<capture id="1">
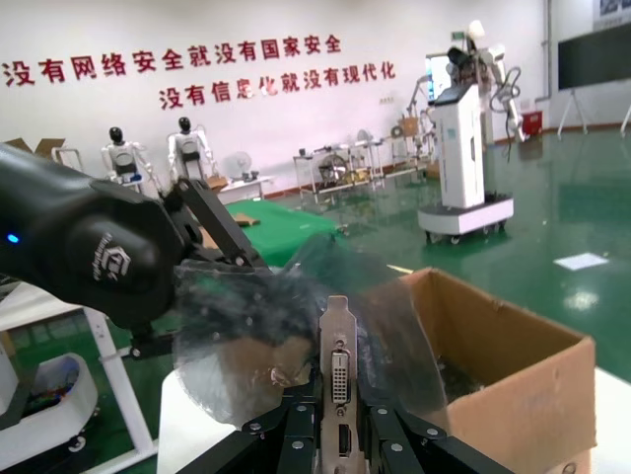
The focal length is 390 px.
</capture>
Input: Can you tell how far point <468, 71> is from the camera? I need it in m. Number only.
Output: 2.97
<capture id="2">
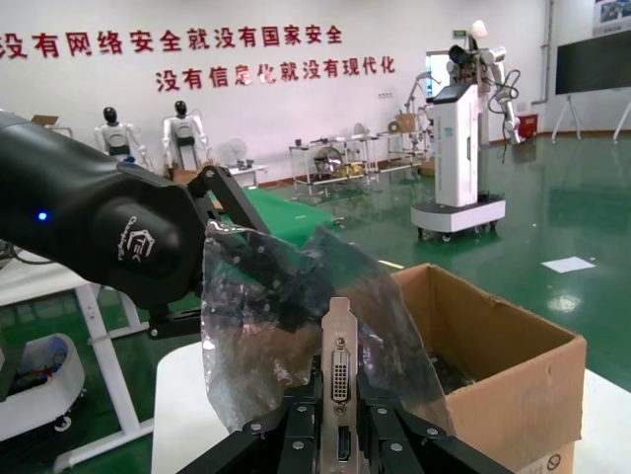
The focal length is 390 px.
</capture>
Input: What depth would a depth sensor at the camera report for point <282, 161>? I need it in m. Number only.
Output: 5.77
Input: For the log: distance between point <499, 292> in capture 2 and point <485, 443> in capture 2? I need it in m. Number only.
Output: 2.11
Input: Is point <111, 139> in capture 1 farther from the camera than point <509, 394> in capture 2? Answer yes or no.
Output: Yes.
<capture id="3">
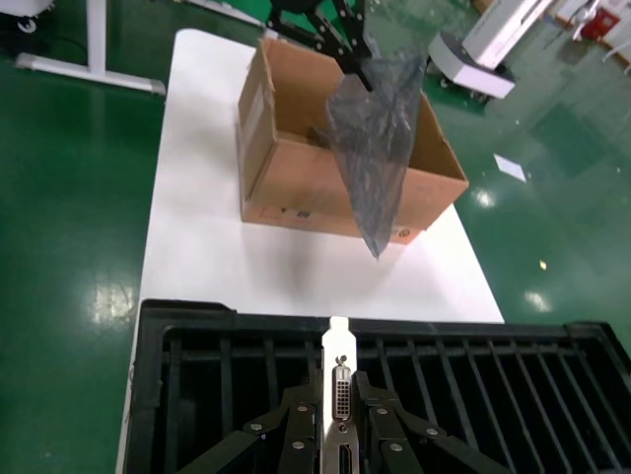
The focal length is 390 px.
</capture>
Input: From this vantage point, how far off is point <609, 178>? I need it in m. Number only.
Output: 3.60
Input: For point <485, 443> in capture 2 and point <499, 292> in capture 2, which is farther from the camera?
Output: point <499, 292> in capture 2
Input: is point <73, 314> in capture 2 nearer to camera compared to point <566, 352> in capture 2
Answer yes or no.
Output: No.
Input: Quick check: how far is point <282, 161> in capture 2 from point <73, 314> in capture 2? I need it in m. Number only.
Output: 3.72
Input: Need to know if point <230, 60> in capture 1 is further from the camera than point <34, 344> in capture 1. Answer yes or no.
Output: Yes.
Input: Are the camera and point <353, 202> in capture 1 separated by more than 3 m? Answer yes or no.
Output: Yes.
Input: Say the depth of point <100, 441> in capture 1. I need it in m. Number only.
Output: 1.57
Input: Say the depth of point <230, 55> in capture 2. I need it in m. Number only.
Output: 5.26
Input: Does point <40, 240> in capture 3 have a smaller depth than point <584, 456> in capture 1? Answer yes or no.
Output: No.
